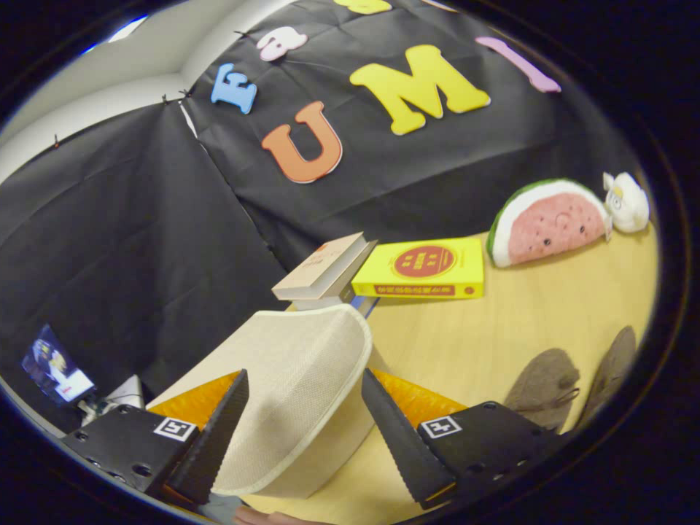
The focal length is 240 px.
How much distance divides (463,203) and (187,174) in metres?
1.22

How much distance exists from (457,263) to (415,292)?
0.356 feet

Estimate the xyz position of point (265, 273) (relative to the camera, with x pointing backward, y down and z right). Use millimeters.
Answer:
(-1085, 63, -408)

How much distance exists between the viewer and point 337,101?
63.9cm

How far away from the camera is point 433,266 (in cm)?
45.4

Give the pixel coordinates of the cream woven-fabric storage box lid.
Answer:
[305,394]

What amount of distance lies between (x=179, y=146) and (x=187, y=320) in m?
1.05

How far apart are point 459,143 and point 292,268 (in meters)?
0.98

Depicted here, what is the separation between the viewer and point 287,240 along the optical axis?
42.29 inches

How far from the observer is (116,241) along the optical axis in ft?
1.98

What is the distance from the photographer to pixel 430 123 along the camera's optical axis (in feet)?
1.87

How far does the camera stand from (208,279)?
2.960 ft

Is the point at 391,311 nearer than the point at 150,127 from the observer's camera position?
Yes

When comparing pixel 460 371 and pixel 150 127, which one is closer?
pixel 460 371

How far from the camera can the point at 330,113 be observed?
675 millimetres

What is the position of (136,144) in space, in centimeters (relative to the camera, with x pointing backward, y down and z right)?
(-66.9, -74.5, -107.3)

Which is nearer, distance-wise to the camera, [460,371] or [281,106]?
[460,371]

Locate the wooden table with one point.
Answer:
(531, 313)

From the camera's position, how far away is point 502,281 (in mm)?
384
